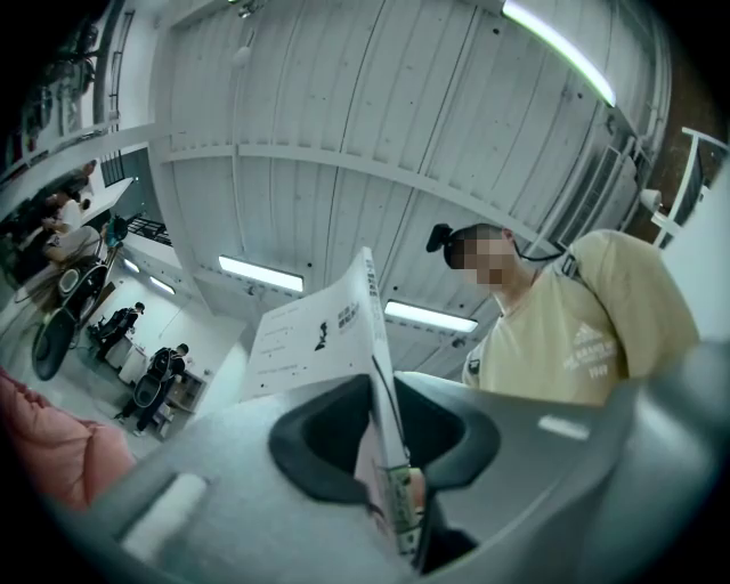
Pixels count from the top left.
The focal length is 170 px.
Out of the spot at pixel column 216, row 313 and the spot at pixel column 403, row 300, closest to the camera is the spot at pixel column 403, row 300.
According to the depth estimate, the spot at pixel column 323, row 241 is 1.97 m from the camera.
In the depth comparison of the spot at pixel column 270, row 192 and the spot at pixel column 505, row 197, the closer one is the spot at pixel column 505, row 197.
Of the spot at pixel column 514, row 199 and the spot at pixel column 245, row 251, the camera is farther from the spot at pixel column 245, row 251.
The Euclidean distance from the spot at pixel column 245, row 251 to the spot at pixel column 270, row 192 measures 1.06 m.
